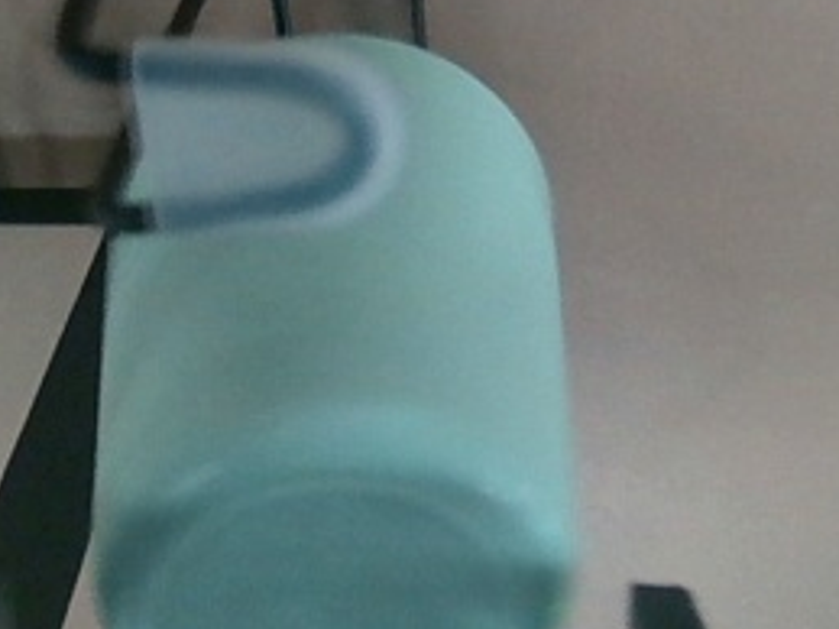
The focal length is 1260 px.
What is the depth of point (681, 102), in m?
0.285
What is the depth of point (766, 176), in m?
0.295
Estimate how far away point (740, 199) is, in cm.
29.9
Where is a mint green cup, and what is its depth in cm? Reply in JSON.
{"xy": [335, 500], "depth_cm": 13.7}
